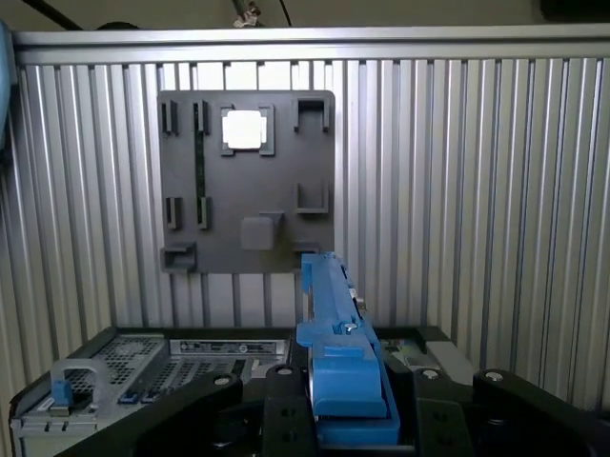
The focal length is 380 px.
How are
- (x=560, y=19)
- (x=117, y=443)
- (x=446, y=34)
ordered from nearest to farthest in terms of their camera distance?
(x=117, y=443) < (x=446, y=34) < (x=560, y=19)

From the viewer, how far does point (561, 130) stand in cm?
45.1

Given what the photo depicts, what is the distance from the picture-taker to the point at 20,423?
1.024 ft

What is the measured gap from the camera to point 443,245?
0.466 meters

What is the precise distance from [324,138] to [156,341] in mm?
316

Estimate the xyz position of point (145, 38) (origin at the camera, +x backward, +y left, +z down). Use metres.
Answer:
(-0.432, 0.183, -0.226)

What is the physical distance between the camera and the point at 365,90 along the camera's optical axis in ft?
1.450

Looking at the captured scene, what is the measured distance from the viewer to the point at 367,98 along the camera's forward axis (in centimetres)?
44.3

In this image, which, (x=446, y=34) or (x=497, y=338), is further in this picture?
(x=497, y=338)

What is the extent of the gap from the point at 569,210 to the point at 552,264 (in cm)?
6.9

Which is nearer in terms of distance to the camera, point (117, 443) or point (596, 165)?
point (117, 443)

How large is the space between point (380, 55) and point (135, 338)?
1.473ft

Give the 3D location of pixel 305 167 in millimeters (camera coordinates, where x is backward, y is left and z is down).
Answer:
(-444, -2, -79)

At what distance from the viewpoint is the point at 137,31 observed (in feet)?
1.416

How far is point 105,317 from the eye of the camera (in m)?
0.477

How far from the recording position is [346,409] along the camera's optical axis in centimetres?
10.4

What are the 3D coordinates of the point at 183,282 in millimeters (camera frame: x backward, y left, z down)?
(-471, 151, 60)

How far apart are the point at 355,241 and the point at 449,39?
26.1 centimetres

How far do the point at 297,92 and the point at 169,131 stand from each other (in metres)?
0.155

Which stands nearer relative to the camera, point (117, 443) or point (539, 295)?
point (117, 443)

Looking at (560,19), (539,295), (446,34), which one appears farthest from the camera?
(560,19)

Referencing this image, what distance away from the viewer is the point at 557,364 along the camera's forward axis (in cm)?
49.4

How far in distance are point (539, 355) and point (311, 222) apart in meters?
0.351
